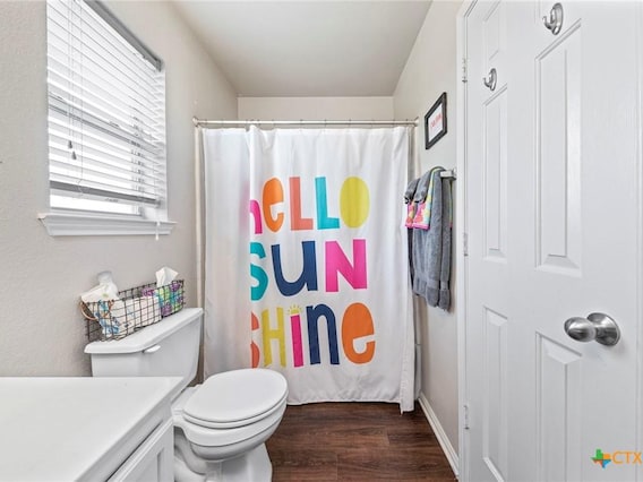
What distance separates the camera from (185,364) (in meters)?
1.24

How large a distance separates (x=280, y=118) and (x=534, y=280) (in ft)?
8.06

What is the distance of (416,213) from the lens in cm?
149

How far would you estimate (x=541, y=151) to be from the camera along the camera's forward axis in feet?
2.31

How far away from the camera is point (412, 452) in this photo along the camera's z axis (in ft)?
4.61

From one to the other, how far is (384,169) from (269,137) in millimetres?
732

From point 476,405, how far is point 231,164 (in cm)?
172

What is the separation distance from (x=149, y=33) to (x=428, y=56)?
1421mm

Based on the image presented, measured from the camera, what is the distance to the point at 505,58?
0.85 m

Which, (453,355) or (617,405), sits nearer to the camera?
(617,405)

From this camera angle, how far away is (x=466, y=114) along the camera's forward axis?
1091 mm

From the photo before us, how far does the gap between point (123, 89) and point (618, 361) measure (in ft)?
5.86

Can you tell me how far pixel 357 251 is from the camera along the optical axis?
5.77 feet

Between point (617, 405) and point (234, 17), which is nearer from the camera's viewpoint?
point (617, 405)

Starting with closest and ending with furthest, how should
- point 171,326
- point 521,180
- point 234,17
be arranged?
point 521,180 < point 171,326 < point 234,17

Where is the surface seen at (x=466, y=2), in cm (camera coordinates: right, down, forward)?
(55, -90, 107)

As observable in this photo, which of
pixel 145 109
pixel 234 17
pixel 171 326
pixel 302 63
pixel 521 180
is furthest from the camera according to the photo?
pixel 302 63

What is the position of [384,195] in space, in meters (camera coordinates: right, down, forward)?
(0.39, -0.29, 1.77)

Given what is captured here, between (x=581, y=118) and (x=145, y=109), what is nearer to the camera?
(x=581, y=118)

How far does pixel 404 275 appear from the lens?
1.73m

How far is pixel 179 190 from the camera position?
159cm

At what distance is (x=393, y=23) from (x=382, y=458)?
7.69 feet

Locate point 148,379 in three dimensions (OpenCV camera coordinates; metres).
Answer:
(-0.39, 0.32, 0.66)
